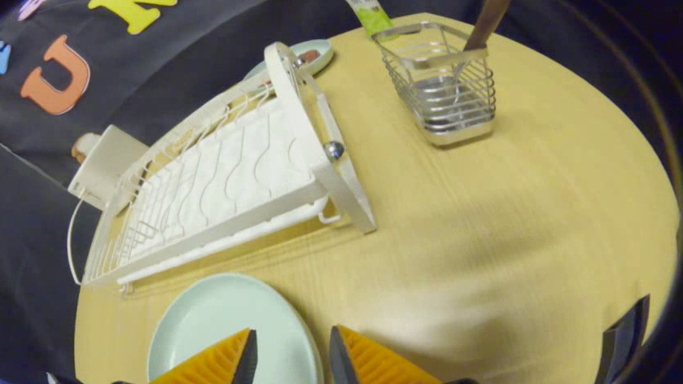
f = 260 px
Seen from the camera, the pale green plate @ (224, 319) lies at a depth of 0.187 m.
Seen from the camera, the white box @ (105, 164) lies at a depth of 0.405 m.
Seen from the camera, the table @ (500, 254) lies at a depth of 0.155 m.
